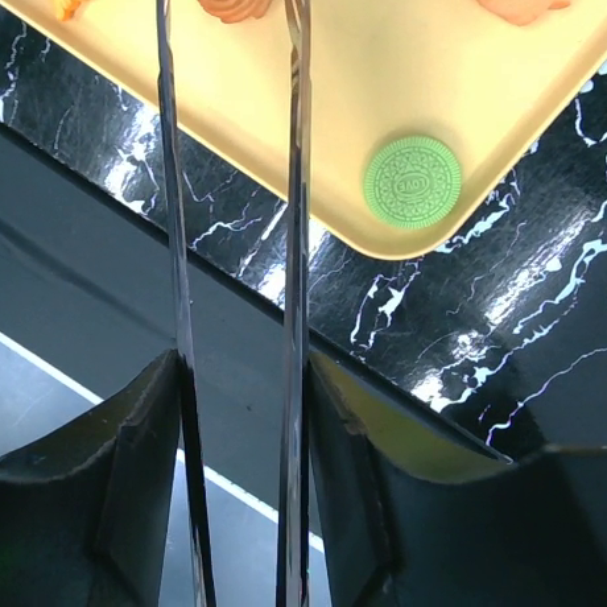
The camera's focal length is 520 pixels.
[request] Set the gripper width for the green disc: how wide is it?
1: 1.0 inches
2: 3.1 inches
3: 1.8 inches
4: 5.4 inches
[reply] 3
